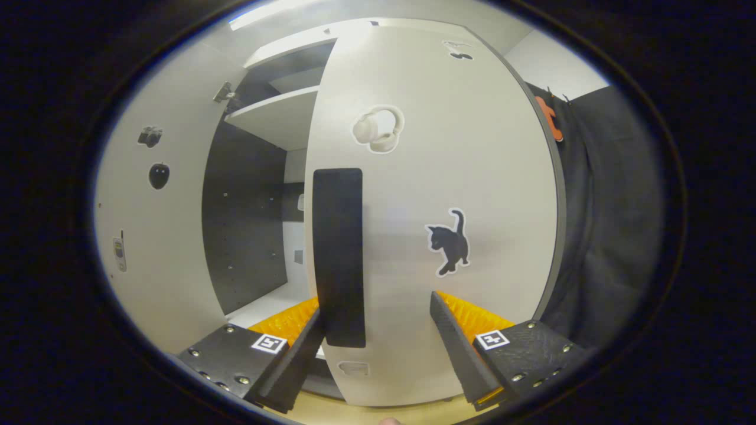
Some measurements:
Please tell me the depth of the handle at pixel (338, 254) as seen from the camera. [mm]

The camera is 117 millimetres from the handle at pixel (338, 254).

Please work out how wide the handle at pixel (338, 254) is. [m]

The handle at pixel (338, 254): about 0.032 metres.

